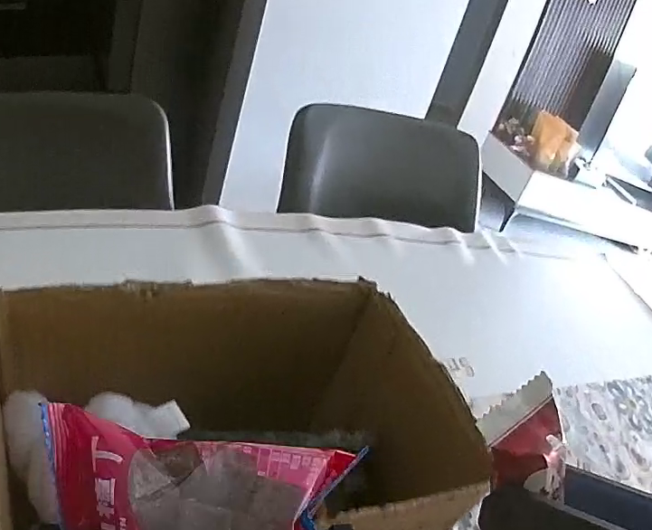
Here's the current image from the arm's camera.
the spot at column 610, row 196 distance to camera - 296.1 cm
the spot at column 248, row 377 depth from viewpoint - 34.8 cm
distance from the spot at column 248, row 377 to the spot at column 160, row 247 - 25.8 cm
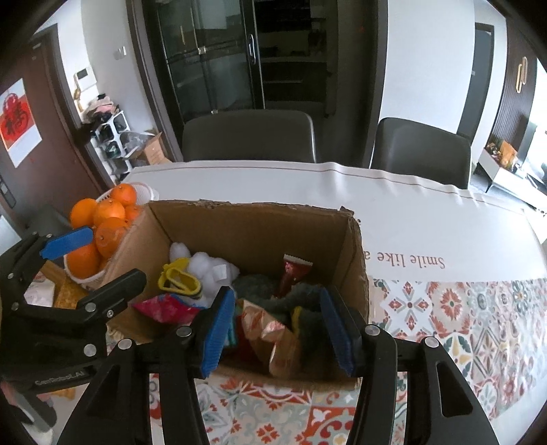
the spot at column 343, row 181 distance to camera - 44.4 cm
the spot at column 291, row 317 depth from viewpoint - 19.5 cm
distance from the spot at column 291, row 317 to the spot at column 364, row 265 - 9.0 cm
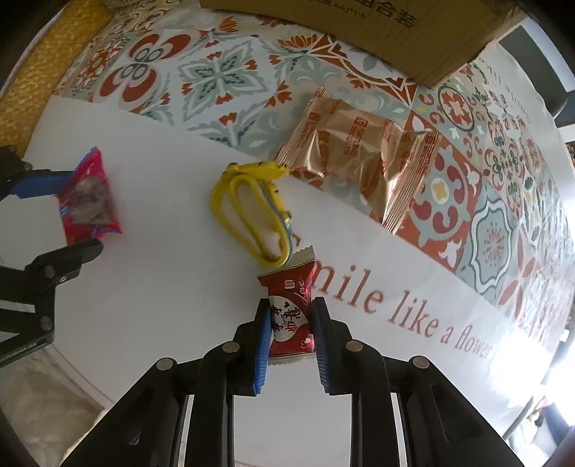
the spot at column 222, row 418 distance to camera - 4.3 cm
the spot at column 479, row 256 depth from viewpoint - 14.5 cm
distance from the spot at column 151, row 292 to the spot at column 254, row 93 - 15.3 cm
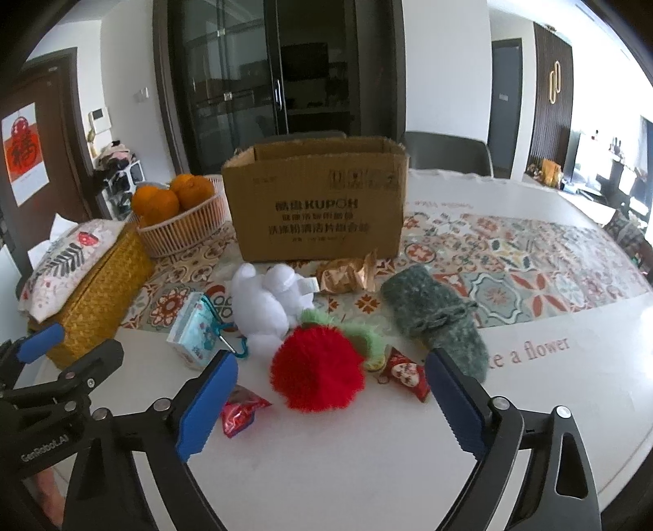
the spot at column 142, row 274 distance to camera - 35.1 cm
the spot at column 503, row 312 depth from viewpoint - 27.1 cm
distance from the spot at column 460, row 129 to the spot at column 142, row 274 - 173.6 cm
